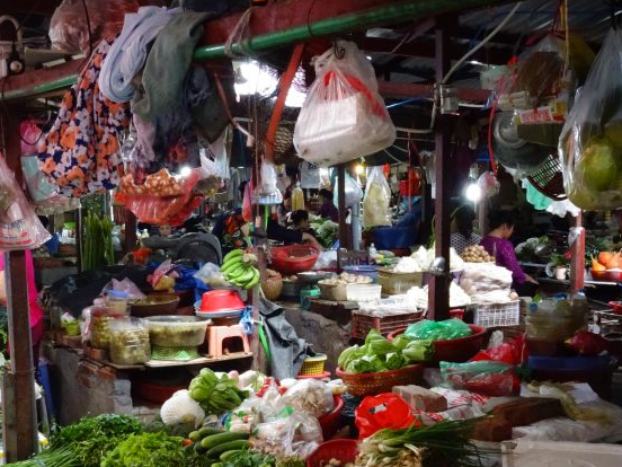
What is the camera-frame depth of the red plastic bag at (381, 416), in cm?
371.9
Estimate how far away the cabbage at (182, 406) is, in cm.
470.7
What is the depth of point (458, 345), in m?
4.69
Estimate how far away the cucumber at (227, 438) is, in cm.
404.7
